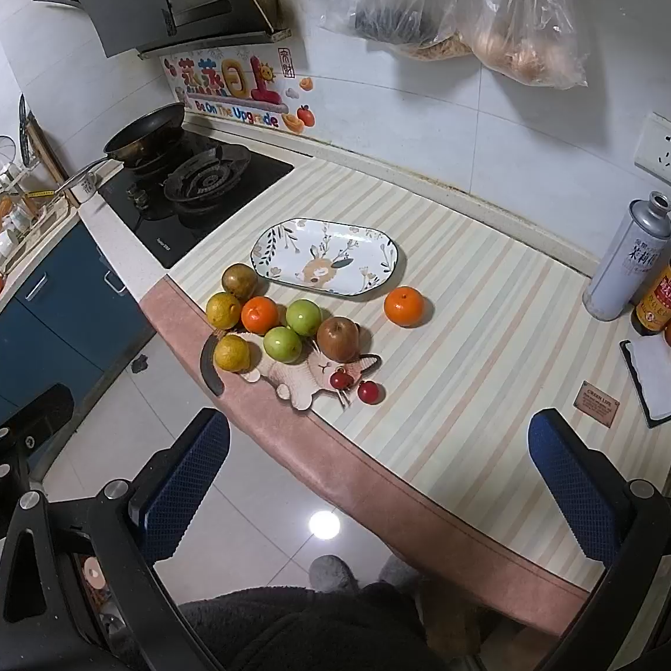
the orange @ x=405, y=302 span across - 60 mm
est. distance the orange @ x=405, y=302 to the apple @ x=281, y=342 - 195 mm
more remote of the plate @ x=343, y=260 and the apple @ x=281, y=342 - The plate
the orange @ x=405, y=302 camera depth - 549 mm
